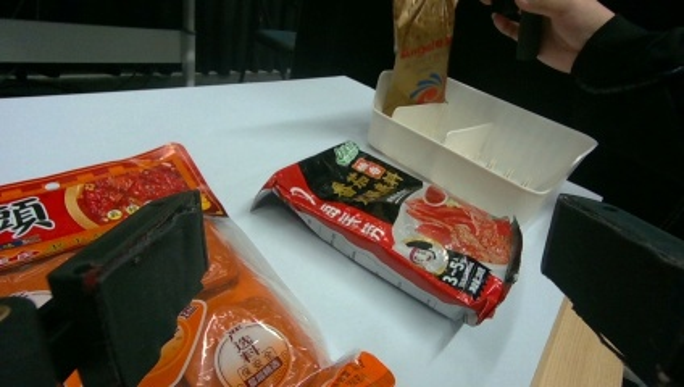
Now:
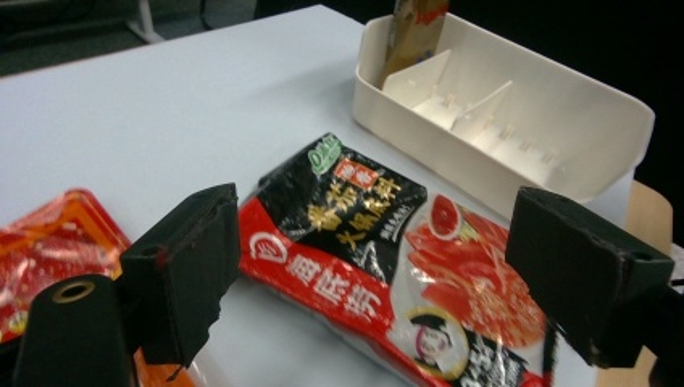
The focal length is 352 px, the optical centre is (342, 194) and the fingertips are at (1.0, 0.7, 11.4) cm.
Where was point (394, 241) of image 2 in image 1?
[396, 203]
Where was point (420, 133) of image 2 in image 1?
[420, 147]
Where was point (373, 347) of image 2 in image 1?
[377, 255]
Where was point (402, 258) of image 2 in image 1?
[402, 212]
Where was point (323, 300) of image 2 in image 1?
[343, 227]
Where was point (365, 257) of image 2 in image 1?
[374, 210]
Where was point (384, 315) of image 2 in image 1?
[387, 239]
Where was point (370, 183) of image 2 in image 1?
[379, 174]
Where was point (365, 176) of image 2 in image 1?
[376, 170]
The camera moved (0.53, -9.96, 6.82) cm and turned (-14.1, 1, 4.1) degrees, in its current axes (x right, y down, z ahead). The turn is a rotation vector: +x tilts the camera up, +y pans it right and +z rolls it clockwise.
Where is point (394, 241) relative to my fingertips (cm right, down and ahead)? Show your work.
Same point in image 1: (396, 203)
Lens distortion: small
Corrected for the turn = (396, 203) rotated by (14.1, -1, -4.1) degrees = (388, 111)
Parallax in y = 111 - 241 = -130 px
Pixels from centre = 111 - 194 = -83 px
Depth = (focal length × move down - pixels from centre × move ahead) / parallax = (352 × (-9.96) - (-83) × 6.82) / (-130) = (-3505.92 - (-566.06)) / (-130) = -2939.86 / (-130) = 22.6 cm
Right of the camera = (x - centre x) × depth / focal length = (394 - 342) × 22.6 / 352 = 3.3 cm
Down from the camera = (y - centre y) × depth / focal length = (241 - 194) × 22.6 / 352 = 3.0 cm
Offset = (right, down, depth) - fingertips = (3.3, 3.0, 22.6) - (1.0, 0.7, 11.4) = (2.3, 2.3, 11.2) cm
Between the fingers? no
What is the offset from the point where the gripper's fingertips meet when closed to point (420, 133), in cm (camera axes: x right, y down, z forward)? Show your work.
Same point in image 1: (420, 147)
Lens distortion: small
Corrected for the turn = (420, 147) rotated by (14.1, -1, -4.1) degrees = (412, 49)
Parallax in y = 49 - 133 = -84 px
Pixels from centre = 49 - 194 = -145 px
Depth = (focal length × move down - pixels from centre × move ahead) / parallax = (352 × (-9.96) - (-145) × 6.82) / (-84) = (-3505.92 - (-988.9)) / (-84) = -2517.02 / (-84) = 30.0 cm
Right of the camera = (x - centre x) × depth / focal length = (420 - 342) × 30.0 / 352 = 6.6 cm
Down from the camera = (y - centre y) × depth / focal length = (133 - 194) × 30.0 / 352 = -5.2 cm
Offset = (right, down, depth) - fingertips = (6.6, -5.2, 30.0) - (1.0, 0.7, 11.4) = (5.6, -5.9, 18.6) cm
Between the fingers? no
